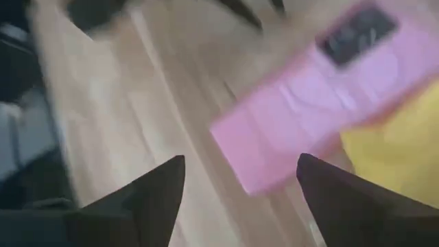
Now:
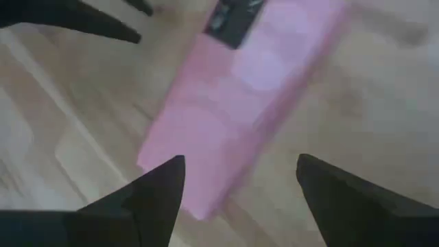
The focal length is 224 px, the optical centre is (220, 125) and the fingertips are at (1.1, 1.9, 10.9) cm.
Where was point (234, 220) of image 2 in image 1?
[278, 204]
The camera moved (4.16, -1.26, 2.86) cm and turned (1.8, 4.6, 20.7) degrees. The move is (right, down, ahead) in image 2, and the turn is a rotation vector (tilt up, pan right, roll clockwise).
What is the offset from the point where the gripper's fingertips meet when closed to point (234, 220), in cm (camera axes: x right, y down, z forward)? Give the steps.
Match in image 1: (278, 204)
Lens distortion: small
With the camera's turn undone = (278, 204) rotated by (-1.8, -4.6, -20.7) degrees = (285, 188)
Disparity in x = 285 − 234 = 51 px
Pixels from centre = 285 − 220 = 65 px
Depth = (focal length × move right − pixels from centre × move ahead) ÷ disparity = (224 × 4.16 − 65 × 2.86) ÷ 51 = (931.84 − 185.9) ÷ 51 = 745.94 ÷ 51 = 14.6 cm
Right of the camera = (x − centre x) × depth ÷ focal length = (234 − 220) × 14.6 ÷ 224 = 0.9 cm
Down from the camera = (y − centre y) × depth ÷ focal length = (220 − 125) × 14.6 ÷ 224 = 6.2 cm
From the fingertips = (right, down, depth) − fingertips = (0.9, 6.2, 14.6) − (1.1, 1.9, 10.9) = (-0.2, 4.3, 3.7) cm
If I closed now, would that point be between the fingertips? no
